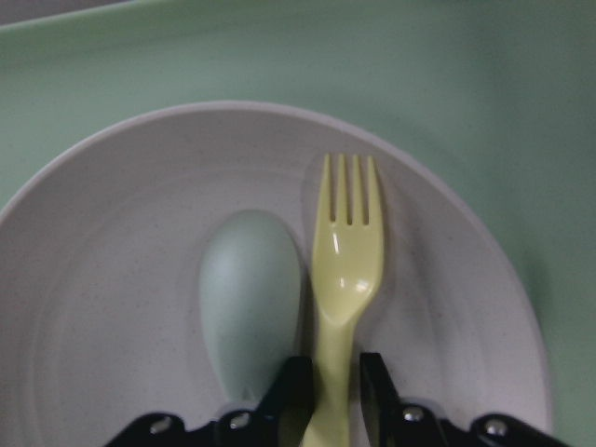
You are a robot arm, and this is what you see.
Query: Checking: how far is the off-white plate at pixel x=112, y=279 from my camera right now? (in centimetres)
Result: Estimated at 16.1 centimeters.
Query: how far away is the pale grey-green spoon at pixel x=250, y=298 from the camera in this shot
(in centimetres)
Result: The camera is 14.5 centimeters from the pale grey-green spoon at pixel x=250, y=298.
Query: Need to know the nearer one: the light-green tray at pixel x=465, y=92 or the spot at x=406, y=430.
Result: The spot at x=406, y=430 is nearer.
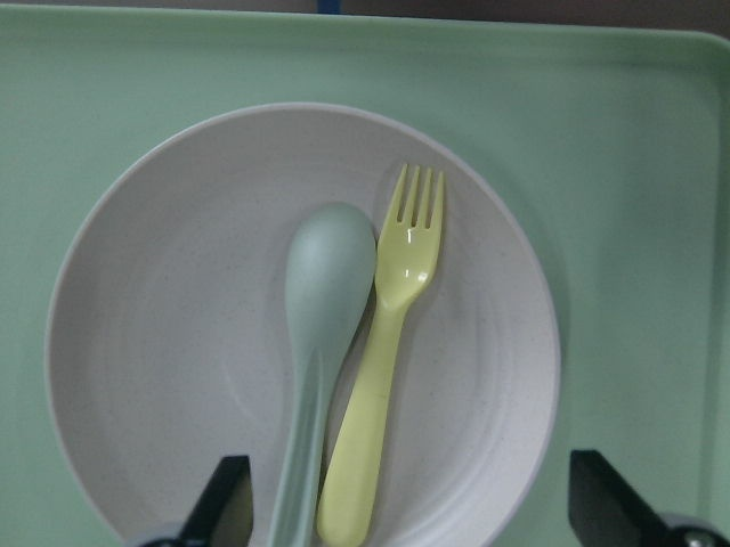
Query: Checking: how far is the off-white plate at pixel x=148, y=341 from my camera right now? (in centimetres)
Result: Estimated at 23.0 centimeters.
Query: how far away is the light-green tray at pixel x=638, y=149 from the camera in this shot
(in centimetres)
Result: The camera is 22.6 centimeters from the light-green tray at pixel x=638, y=149.
